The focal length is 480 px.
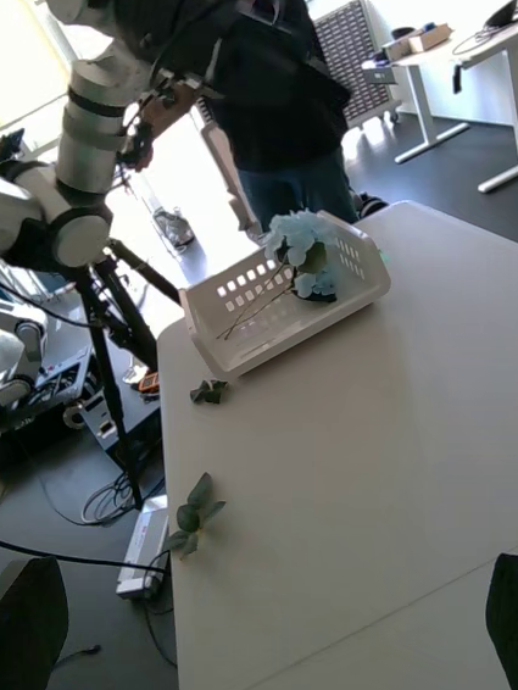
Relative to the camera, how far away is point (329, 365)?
2.653ft

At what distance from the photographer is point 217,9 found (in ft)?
1.188

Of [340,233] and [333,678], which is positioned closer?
[333,678]

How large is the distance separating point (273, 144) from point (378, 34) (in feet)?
10.828

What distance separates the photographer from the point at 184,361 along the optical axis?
1.038 metres

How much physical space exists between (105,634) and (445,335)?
4.684ft

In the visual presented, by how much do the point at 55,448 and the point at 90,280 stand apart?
160.9cm

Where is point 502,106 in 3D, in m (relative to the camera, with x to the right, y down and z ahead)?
(1.583, -1.550, 3.025)

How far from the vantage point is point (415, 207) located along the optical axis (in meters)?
1.129

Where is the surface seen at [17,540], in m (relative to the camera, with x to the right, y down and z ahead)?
(-1.032, 0.837, 2.065)

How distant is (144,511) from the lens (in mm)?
1715

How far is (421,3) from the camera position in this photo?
10.311 feet

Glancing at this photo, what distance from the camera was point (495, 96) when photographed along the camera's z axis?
3043 mm

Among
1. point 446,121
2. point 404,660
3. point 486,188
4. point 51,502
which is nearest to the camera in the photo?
point 404,660

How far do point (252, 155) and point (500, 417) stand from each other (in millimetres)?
1058

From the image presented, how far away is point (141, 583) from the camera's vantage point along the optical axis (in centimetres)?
152.8

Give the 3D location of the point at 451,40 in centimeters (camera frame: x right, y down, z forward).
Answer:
(108.8, -172.0, 262.5)

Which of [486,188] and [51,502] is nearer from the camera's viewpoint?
[51,502]

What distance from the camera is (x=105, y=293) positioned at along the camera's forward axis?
4.134ft

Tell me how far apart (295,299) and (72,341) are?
278.3cm

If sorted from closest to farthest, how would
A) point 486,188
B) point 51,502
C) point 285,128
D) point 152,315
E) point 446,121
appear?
point 285,128
point 51,502
point 486,188
point 152,315
point 446,121

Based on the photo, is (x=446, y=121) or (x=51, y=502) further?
(x=446, y=121)

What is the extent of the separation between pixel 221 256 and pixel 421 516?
9.774 feet
